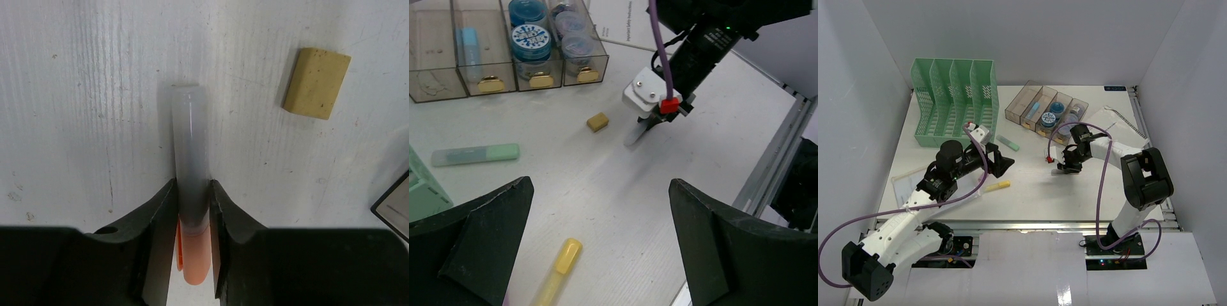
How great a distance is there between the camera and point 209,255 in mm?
148

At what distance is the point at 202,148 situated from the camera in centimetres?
13.7

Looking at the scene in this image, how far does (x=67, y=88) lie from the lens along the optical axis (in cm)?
12.5

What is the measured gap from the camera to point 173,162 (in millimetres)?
144

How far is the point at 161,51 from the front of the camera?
12.2 cm

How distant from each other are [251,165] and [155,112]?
0.207ft

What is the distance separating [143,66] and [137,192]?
0.072 m

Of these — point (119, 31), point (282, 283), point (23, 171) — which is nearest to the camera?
point (282, 283)

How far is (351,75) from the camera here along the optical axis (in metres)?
0.133

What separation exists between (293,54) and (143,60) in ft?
0.249

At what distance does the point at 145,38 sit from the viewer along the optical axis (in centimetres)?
11.9

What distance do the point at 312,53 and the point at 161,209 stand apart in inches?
3.88

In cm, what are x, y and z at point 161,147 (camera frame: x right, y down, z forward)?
(-2.4, -0.5, 14.0)

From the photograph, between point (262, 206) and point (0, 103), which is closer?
point (0, 103)

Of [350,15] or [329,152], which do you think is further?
[329,152]

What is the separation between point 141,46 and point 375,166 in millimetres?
154

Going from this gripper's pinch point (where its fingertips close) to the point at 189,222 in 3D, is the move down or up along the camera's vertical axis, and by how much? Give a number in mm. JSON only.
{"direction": "down", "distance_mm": 20}

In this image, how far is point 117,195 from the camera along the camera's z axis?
149mm

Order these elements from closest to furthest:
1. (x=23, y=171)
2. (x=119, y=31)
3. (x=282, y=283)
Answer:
(x=282, y=283), (x=119, y=31), (x=23, y=171)

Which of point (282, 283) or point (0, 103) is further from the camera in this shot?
point (0, 103)

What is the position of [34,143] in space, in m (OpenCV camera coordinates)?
(-0.092, -0.007, 0.134)

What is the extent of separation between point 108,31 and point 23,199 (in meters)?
0.108

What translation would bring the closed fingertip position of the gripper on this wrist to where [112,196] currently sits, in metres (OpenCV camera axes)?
(-0.049, 0.007, 0.000)

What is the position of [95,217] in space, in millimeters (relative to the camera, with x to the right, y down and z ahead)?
(-67, 37, 154)

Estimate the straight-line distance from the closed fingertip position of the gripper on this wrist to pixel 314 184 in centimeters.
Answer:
7.6

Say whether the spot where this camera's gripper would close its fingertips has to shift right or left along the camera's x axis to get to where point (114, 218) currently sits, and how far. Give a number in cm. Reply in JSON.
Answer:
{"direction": "left", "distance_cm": 5.0}

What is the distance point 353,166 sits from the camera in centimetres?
15.5
